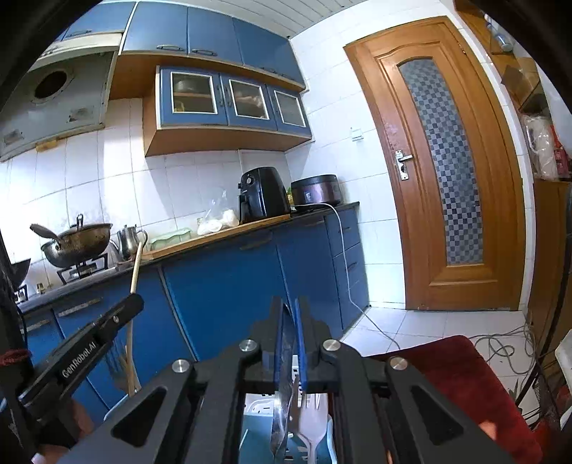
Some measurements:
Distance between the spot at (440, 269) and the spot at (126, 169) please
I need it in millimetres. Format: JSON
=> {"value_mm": 1877}
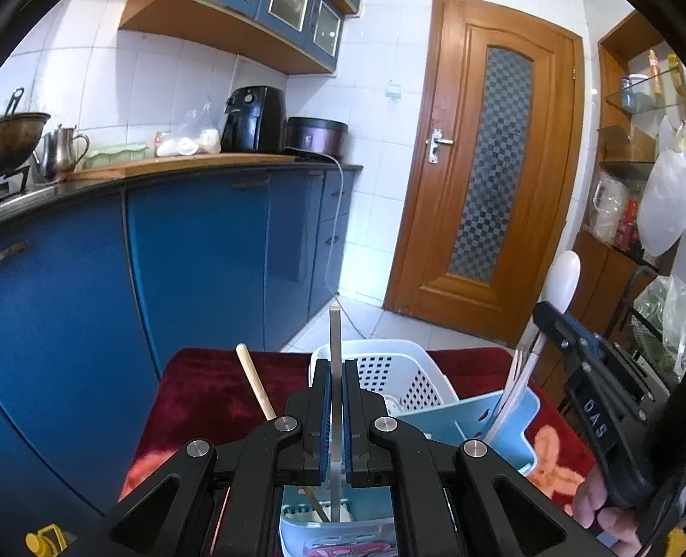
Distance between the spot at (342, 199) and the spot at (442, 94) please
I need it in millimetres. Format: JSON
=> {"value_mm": 758}
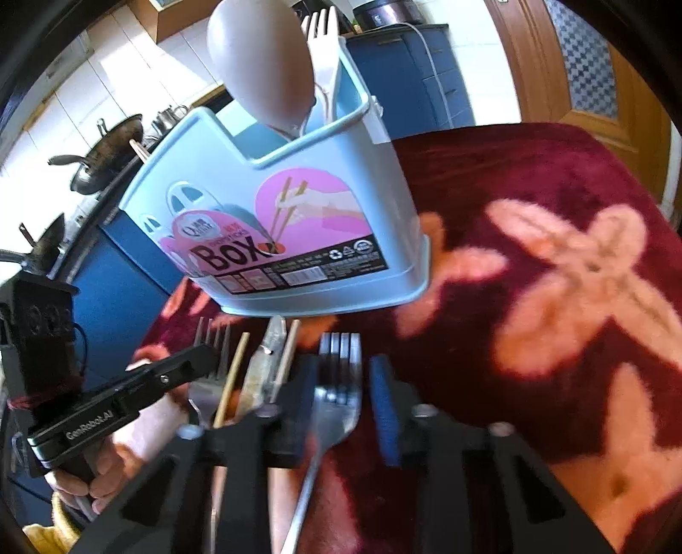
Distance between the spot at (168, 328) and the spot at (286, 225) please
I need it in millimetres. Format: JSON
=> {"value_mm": 238}
